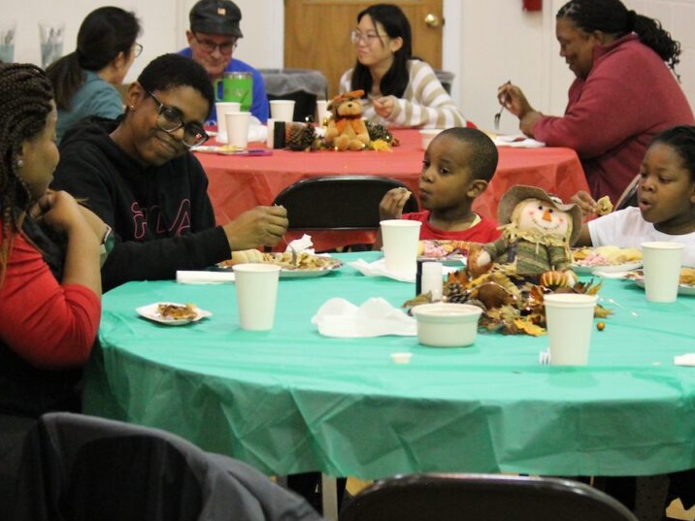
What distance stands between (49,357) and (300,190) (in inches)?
85.8

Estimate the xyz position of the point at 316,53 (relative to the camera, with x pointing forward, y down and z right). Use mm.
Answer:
(9279, -1410, -208)

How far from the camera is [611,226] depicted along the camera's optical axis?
392 centimetres

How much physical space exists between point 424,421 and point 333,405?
0.50ft

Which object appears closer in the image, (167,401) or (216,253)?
(167,401)

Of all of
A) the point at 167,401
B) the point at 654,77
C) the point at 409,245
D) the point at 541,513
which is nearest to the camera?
the point at 541,513

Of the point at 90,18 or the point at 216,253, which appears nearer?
the point at 216,253

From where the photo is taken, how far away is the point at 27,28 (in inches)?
347

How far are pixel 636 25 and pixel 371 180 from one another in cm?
158

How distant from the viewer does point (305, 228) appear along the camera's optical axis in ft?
15.4

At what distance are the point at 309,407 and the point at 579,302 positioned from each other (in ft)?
1.63

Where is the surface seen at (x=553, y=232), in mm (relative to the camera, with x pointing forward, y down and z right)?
(2977, -62, 453)

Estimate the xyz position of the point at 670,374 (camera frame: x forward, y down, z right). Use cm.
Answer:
(231, 19, 55)

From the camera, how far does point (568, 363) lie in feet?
7.77

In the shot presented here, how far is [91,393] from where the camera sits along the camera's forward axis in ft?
8.65

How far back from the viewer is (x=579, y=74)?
5673 mm

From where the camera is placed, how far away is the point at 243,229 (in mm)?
3220

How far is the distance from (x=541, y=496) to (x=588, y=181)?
3812 millimetres

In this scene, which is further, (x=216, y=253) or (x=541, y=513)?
(x=216, y=253)

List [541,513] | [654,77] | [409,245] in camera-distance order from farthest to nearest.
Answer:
[654,77], [409,245], [541,513]

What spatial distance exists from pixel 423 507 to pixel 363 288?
1150 millimetres

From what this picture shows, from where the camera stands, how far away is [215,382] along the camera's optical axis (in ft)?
7.58

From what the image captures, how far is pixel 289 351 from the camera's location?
2.47m
